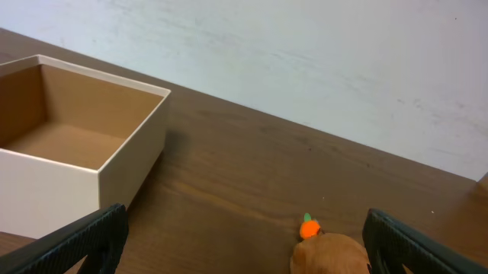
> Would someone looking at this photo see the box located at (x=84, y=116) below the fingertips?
No.
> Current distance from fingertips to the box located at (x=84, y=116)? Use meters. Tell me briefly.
0.361 metres away.
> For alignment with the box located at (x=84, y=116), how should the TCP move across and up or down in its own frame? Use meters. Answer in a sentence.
It's 0.235 metres left and 0.054 metres down in the gripper's frame.
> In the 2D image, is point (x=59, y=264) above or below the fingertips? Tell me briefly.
In the 2D image, point (x=59, y=264) is below the fingertips.
